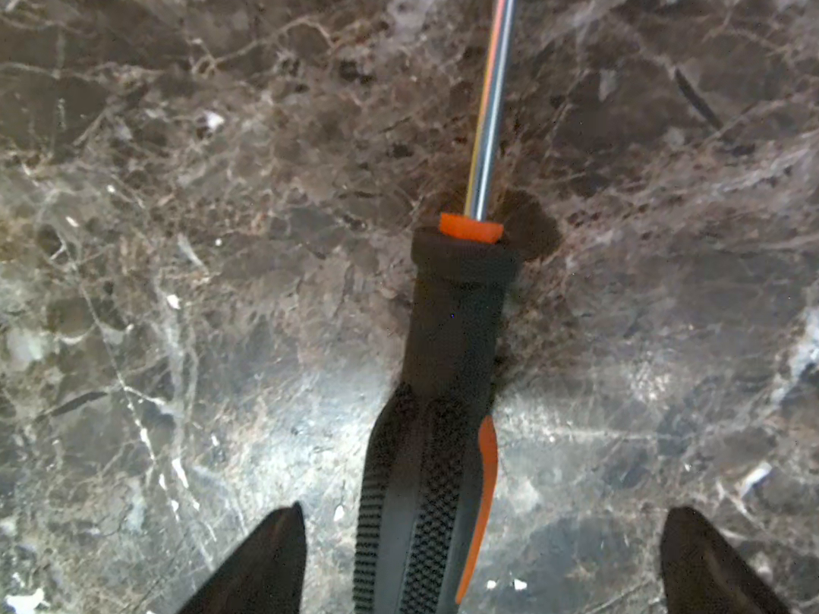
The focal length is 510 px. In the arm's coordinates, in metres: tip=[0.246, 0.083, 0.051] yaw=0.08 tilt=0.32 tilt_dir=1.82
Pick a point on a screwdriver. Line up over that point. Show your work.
Screwdriver: at (427, 490)
Where the gripper would land: (477, 483)
Gap right in the image ≈ -0.011 m
Gap up in the image ≈ -0.001 m
Image right, in the arm's axes = (cos(yaw), sin(yaw)) = (cos(0.08), sin(0.08)) = (0.997, 0.080)
Image up, in the arm's axes = (-sin(yaw), cos(yaw)) = (-0.080, 0.997)
Move = gap right × image right + gap up × image up = -0.011 × (0.997, 0.080) + (-0.001) × (-0.080, 0.997) = (-0.011, -0.002) m
Target = tip + move = (0.246, 0.083) + (-0.011, -0.002) = (0.235, 0.081) m
Length of the move = √((-0.011)² + (-0.002)²) = 0.011 m
Lined up before the move (within 0.02 m)? 0.011 < 0.02, so yes
